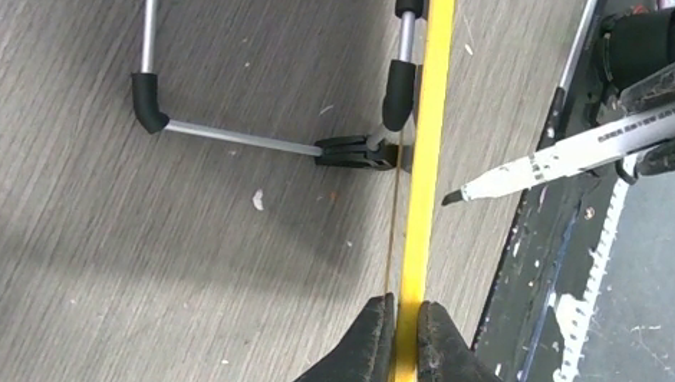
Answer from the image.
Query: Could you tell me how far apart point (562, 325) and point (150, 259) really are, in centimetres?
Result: My estimate is 33.3 centimetres.
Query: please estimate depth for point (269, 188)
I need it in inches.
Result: Depth: 13.0 inches.
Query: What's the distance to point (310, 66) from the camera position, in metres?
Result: Around 0.344 metres.
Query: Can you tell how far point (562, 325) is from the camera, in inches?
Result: I'd say 18.8 inches.
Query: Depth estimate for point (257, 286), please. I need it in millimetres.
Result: Depth: 325 millimetres.
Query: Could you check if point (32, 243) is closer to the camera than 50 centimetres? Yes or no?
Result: yes
